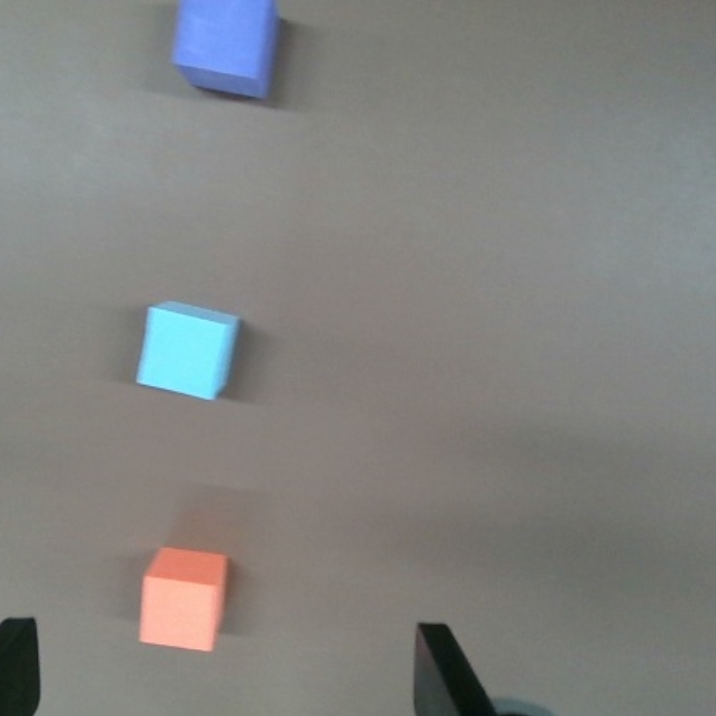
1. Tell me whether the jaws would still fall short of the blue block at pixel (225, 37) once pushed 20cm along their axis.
yes
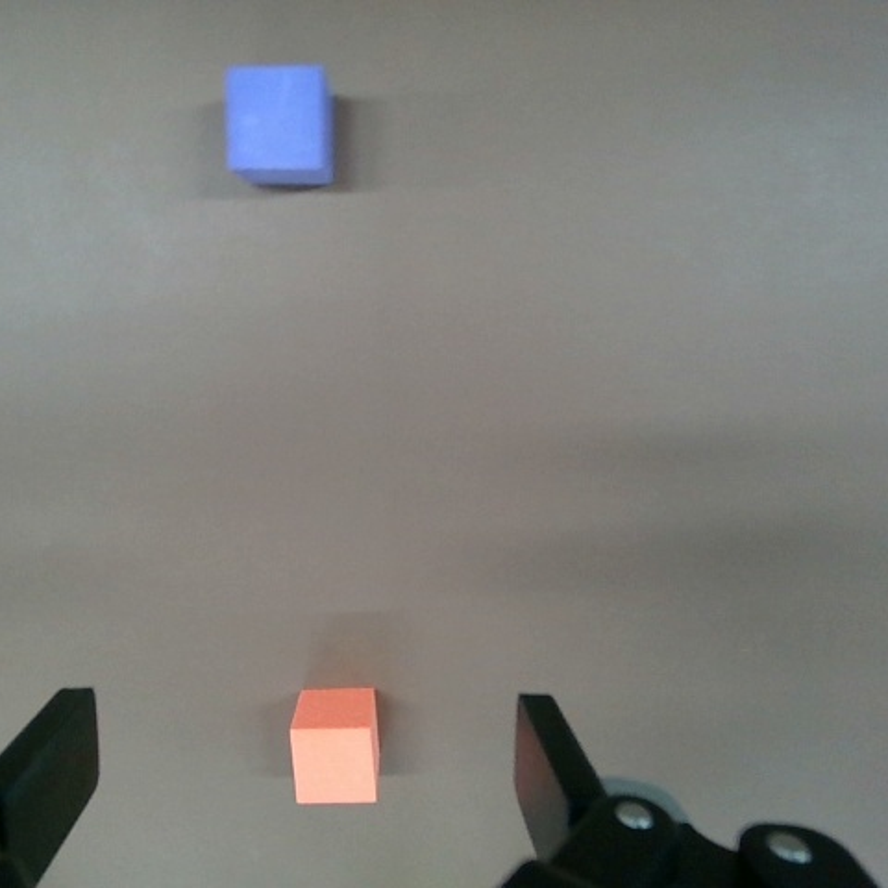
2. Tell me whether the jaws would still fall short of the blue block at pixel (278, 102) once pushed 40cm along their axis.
no
